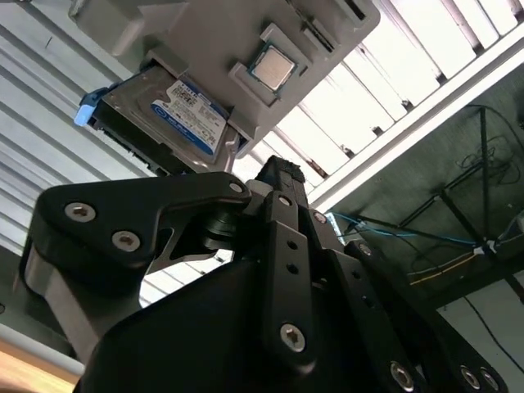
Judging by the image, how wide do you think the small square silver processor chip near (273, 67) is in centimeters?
3.5 cm.
